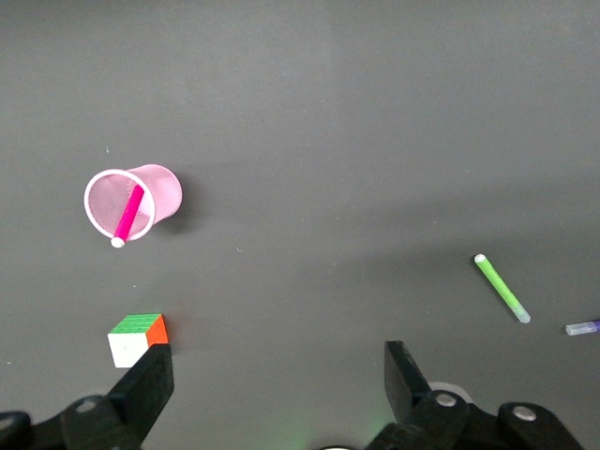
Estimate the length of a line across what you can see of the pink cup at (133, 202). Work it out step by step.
Actual span ≈ 12.5 cm
Opposite edges: (85, 209), (181, 196)
Span in pixels = √((181 - 85)² + (209 - 196)²) = 97 px
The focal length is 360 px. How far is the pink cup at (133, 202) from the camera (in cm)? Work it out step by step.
Depth = focal length × actual span / span in pixels = 360 × 12.5 / 97 = 46.4 cm
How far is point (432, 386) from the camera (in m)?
0.598
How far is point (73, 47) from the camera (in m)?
0.491
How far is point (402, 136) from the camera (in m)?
0.493
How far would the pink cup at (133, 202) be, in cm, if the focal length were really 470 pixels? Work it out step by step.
Depth = focal length × actual span / span in pixels = 470 × 12.5 / 97 = 60.6 cm
